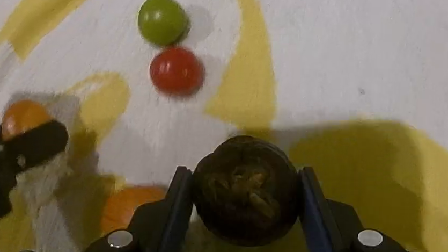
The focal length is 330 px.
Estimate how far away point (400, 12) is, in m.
0.16
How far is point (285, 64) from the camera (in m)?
0.17
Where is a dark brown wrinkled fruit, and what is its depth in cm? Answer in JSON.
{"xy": [244, 189], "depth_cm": 10.2}
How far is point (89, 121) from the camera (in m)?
0.20
